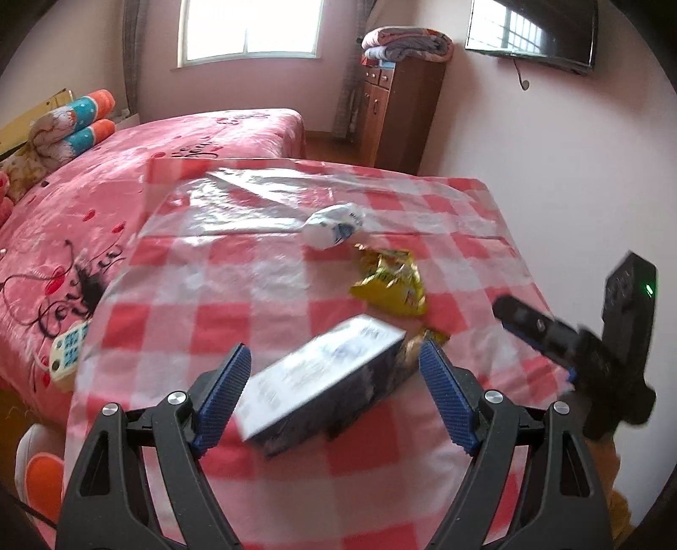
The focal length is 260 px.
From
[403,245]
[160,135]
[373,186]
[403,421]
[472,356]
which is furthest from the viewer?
[160,135]

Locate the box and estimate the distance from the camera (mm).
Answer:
[322, 381], 154 mm

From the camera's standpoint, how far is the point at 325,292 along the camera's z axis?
26.9cm

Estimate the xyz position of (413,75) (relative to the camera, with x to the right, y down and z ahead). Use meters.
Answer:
(0.439, -1.130, 1.084)

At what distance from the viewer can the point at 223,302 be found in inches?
9.55

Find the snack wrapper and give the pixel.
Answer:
(413,351)

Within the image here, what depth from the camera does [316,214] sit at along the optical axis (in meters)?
0.321

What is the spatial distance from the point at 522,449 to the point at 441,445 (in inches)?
3.98

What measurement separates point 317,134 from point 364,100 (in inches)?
28.86

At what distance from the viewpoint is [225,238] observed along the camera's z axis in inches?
11.96

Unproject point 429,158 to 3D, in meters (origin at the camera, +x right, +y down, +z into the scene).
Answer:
(0.577, -0.719, 1.392)

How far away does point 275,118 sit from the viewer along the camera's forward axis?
3.697ft

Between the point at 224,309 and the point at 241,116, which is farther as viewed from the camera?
the point at 241,116

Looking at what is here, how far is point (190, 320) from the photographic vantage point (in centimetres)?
22.2

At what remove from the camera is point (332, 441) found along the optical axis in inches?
6.69

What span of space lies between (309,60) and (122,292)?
2.513m

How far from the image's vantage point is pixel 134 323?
20.6 centimetres

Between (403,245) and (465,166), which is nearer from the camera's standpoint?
(403,245)

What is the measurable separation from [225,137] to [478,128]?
109.1 cm
